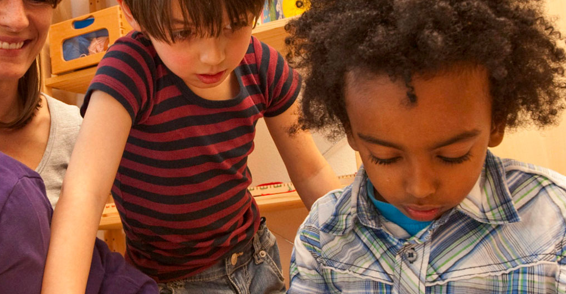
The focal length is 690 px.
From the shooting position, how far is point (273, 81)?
3.84ft

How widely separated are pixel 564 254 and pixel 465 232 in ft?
0.36

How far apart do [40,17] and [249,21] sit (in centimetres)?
46

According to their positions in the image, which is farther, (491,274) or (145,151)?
(145,151)

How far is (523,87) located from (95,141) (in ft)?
1.73

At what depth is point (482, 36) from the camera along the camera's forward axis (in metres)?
0.76

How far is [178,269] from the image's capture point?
1.13m

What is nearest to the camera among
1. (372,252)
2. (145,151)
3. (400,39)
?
(400,39)

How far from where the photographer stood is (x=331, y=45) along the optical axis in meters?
0.82

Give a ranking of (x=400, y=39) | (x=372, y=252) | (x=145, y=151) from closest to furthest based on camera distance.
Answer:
(x=400, y=39), (x=372, y=252), (x=145, y=151)

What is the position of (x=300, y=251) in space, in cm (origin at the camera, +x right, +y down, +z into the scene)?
(2, 14, 95)

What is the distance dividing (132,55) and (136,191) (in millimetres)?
220

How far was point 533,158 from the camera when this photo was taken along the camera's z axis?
110 centimetres

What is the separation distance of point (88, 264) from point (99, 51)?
3.86 feet

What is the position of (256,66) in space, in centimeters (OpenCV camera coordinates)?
(-5, -13, 116)

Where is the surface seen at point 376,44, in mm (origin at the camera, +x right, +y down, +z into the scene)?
(96, -108, 764)

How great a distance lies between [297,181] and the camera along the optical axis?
1242 millimetres

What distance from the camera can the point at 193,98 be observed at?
107cm

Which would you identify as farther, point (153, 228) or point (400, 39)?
point (153, 228)

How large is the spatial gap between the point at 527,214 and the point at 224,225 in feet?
1.54

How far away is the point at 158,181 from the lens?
42.1 inches

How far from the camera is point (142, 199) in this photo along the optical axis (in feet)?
3.55
